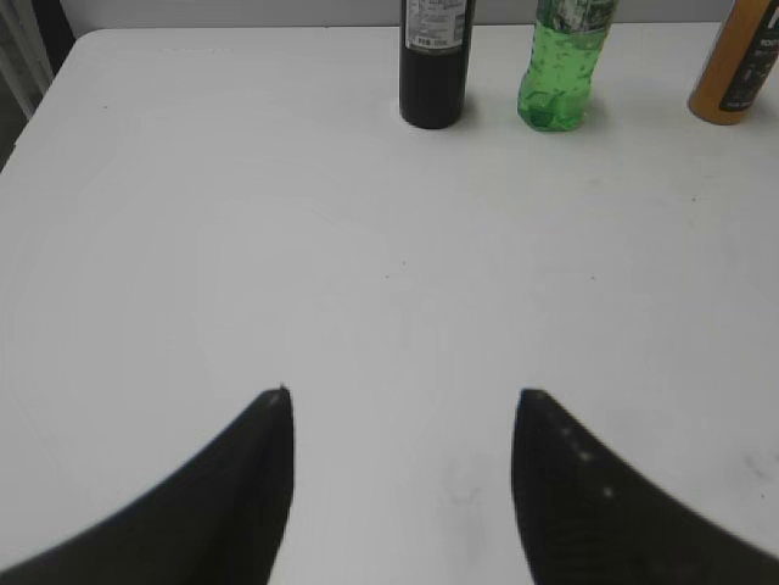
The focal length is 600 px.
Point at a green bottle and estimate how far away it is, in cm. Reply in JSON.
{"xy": [572, 27], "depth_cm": 46.4}
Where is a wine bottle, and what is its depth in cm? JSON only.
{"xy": [436, 27], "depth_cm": 46.5}
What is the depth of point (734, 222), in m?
0.466
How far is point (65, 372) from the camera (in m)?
0.373
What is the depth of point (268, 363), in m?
0.378
